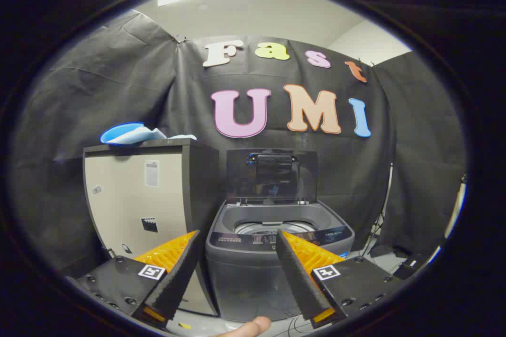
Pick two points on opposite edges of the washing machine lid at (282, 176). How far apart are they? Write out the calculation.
True size: about 34.0 cm
Edges: (226, 176), (316, 176)
Size in the image = 316 - 226 = 90 px
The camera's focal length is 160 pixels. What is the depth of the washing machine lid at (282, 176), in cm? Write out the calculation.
Depth = focal length * true size / size in the image = 160 * 34.0 / 90 = 60.4 cm
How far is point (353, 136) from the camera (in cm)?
73.5
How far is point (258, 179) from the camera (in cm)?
55.9
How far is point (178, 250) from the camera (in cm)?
9.7
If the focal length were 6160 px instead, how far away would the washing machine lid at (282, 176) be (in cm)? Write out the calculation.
Depth = focal length * true size / size in the image = 6160 * 34.0 / 90 = 2327.1 cm
